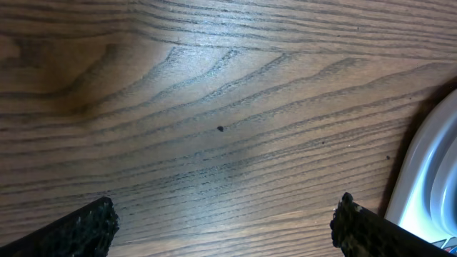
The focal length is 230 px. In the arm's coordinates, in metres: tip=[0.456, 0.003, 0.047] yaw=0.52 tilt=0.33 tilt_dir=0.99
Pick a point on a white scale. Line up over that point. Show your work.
White scale: at (423, 204)
Going straight down, the gripper lands at: (202, 157)
Error right in the image ≈ 0.190 m
Error up in the image ≈ -0.060 m
Image right, in the arm's axes = (cos(yaw), sin(yaw)) = (cos(0.52), sin(0.52)) = (0.868, 0.497)
Image up, in the arm's axes = (-sin(yaw), cos(yaw)) = (-0.497, 0.868)
Move = error right * image right + error up * image up = 0.190 * (0.868, 0.497) + (-0.060) * (-0.497, 0.868) = (0.195, 0.042) m
Goal = tip + move = (0.456, 0.003) + (0.195, 0.042) = (0.651, 0.045) m
Distance to move = sqrt(0.195^2 + 0.042^2) = 0.199 m
Lined up before moving (within 0.02 m)? 0.199 >= 0.02, so no
